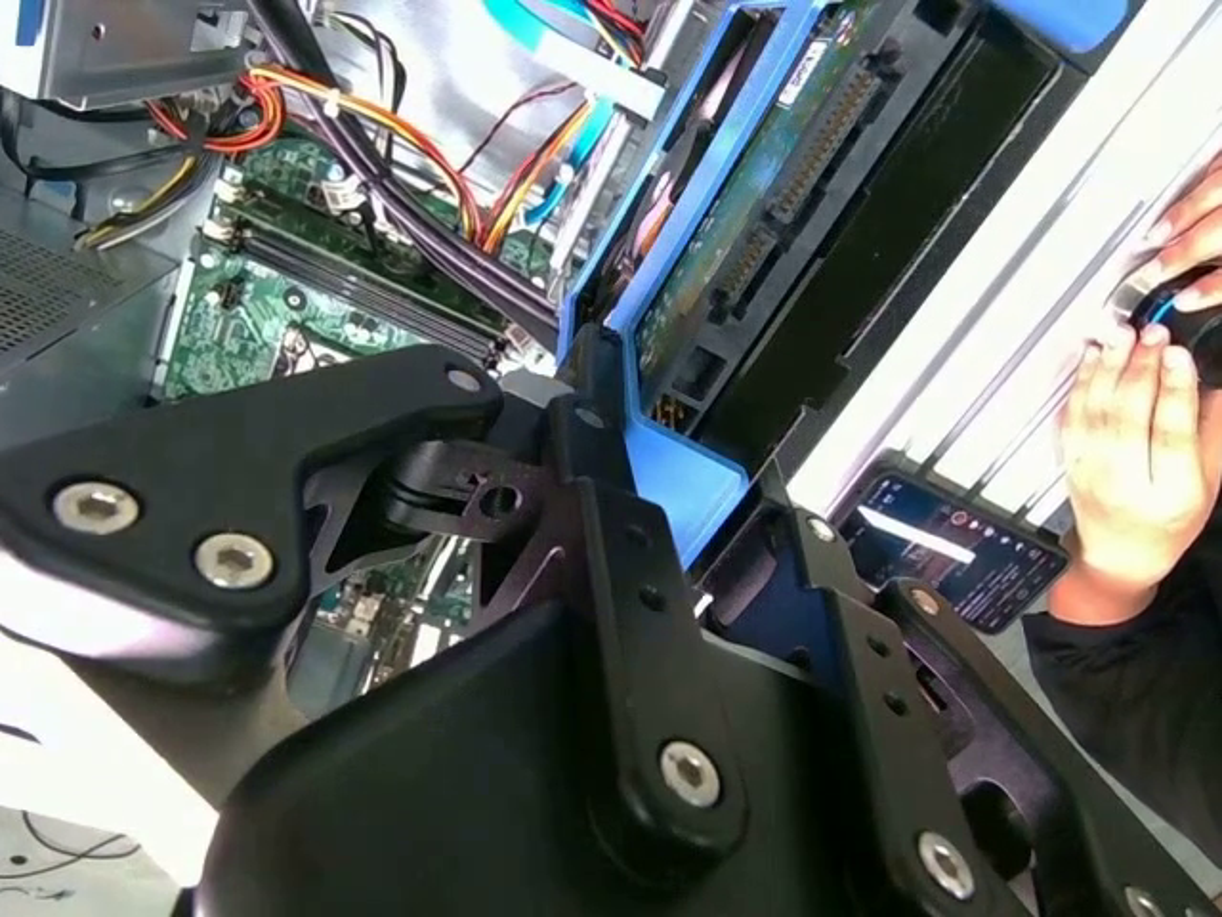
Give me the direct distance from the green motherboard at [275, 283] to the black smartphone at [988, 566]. 45.9 centimeters
